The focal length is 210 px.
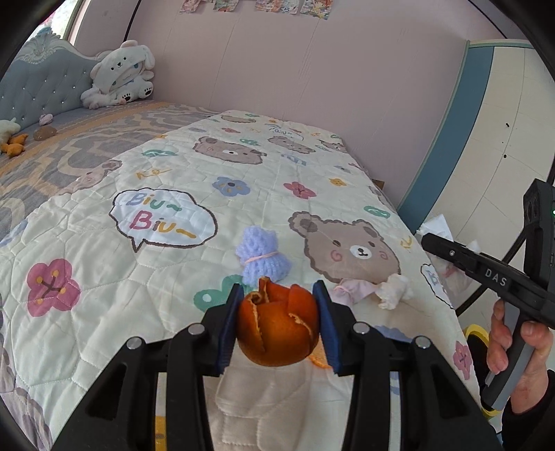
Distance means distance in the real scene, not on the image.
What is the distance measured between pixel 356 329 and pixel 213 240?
0.810 ft

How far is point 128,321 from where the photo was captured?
0.153 m

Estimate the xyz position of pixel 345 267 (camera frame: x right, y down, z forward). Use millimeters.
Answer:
(106, 50, 320)

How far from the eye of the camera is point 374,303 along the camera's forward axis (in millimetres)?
274

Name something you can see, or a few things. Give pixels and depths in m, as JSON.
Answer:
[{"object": "orange peel", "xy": [278, 330], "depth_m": 0.087}, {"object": "knotted pink-and-white rag", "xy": [368, 290], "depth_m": 0.270}]

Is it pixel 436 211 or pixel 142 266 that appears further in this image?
pixel 436 211

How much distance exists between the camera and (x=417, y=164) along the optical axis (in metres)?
1.447

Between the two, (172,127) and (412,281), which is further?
(172,127)

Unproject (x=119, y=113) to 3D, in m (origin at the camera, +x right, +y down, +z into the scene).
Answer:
(-0.981, -0.755, 0.878)

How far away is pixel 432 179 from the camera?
1.287 m

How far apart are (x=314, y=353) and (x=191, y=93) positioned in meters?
1.879

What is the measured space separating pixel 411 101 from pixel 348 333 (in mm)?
1835

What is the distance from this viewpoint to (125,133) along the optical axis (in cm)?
61.2

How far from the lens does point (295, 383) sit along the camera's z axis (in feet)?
0.530

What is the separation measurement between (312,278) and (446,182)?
1.475 metres

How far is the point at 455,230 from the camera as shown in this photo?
3.177ft

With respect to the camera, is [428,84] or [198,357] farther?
[428,84]

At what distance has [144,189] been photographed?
327 millimetres
